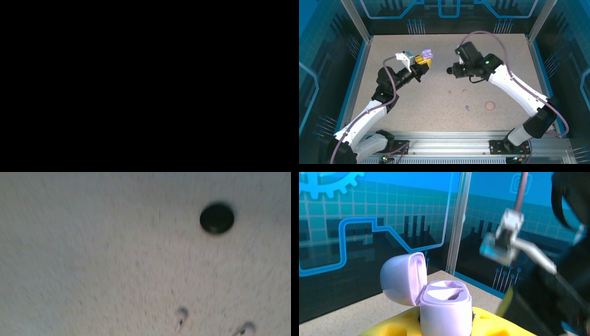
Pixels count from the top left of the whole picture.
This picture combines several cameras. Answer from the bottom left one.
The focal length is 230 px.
Q1. How far is the round black case @ column 216, row 218 from where the picture was taken? [millimetres] Answer in a sentence.
A1. The camera sees the round black case @ column 216, row 218 at a depth of 326 millimeters.

Q2. Let's figure out how wide the round black case @ column 216, row 218 is. [millimetres] Answer in a sentence.
A2. The span of the round black case @ column 216, row 218 from edge to edge is 48 millimeters.

